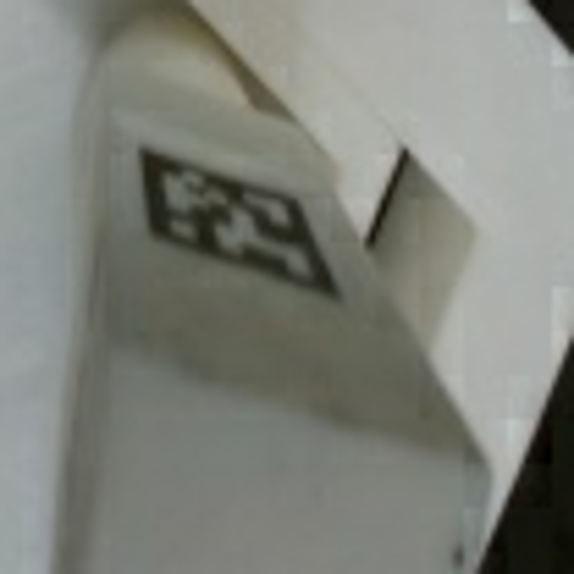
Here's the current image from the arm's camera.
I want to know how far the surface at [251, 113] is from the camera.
13.4 centimetres.
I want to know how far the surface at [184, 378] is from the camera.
6.5 centimetres.
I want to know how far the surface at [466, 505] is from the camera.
7.0 centimetres.
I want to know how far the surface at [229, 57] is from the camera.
13.8 centimetres.
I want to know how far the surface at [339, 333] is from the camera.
8.2 centimetres.
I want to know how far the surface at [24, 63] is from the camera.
15.1 centimetres.
